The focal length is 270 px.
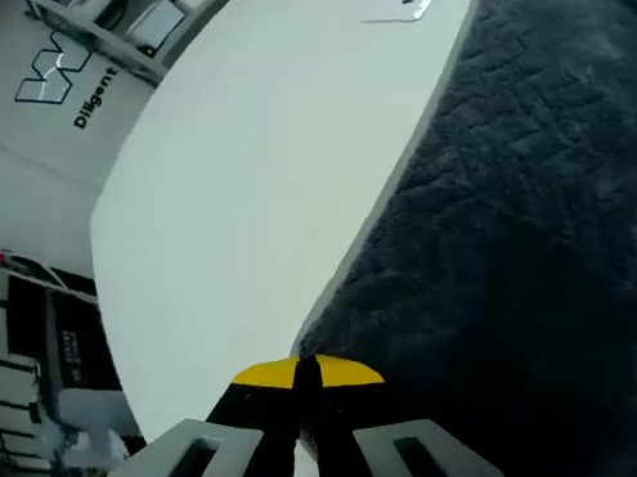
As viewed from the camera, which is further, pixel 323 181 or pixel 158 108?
pixel 158 108

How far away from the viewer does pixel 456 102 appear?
0.125 m

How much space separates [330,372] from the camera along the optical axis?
3.50 inches

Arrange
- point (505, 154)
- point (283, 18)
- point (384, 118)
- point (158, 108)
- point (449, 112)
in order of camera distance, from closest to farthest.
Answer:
point (505, 154) < point (449, 112) < point (384, 118) < point (283, 18) < point (158, 108)

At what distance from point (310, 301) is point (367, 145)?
0.305 feet

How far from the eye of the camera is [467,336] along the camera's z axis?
9.4 cm

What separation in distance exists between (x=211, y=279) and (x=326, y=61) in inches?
7.80

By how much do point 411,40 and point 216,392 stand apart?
28.7 centimetres

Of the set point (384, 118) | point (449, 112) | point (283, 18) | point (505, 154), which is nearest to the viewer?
point (505, 154)

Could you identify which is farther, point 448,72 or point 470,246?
point 448,72

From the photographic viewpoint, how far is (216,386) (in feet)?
0.518

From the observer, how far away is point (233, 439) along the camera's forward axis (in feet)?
0.178

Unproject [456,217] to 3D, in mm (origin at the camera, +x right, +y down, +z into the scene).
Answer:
(62, -9, 111)

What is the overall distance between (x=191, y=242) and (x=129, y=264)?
151 mm

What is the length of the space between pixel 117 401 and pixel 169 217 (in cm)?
170.6

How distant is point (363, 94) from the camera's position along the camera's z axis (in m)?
0.163

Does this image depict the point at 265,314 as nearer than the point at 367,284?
No

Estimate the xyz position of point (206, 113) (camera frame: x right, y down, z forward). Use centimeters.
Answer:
(-13.0, -14.8, 27.9)

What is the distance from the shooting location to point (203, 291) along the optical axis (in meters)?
0.190

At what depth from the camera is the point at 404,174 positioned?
5.21 inches

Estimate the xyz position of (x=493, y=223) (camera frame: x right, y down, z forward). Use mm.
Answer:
(76, -7, 101)

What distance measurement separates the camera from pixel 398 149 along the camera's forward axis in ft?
0.455

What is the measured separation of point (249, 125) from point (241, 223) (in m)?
0.095
